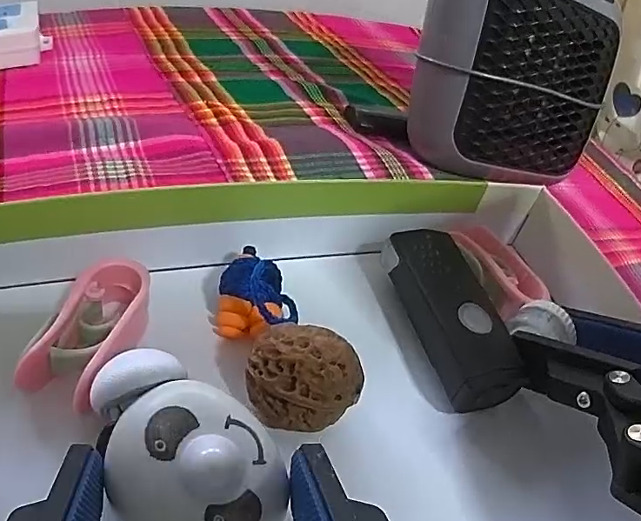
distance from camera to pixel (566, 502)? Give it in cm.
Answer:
15.3cm.
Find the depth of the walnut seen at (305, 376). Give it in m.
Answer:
0.135m.
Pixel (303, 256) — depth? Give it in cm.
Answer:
19.8cm.
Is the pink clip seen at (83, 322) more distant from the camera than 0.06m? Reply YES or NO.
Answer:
YES.
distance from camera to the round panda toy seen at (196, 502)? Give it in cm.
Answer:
10.2cm.
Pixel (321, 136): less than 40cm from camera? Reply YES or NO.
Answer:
YES.
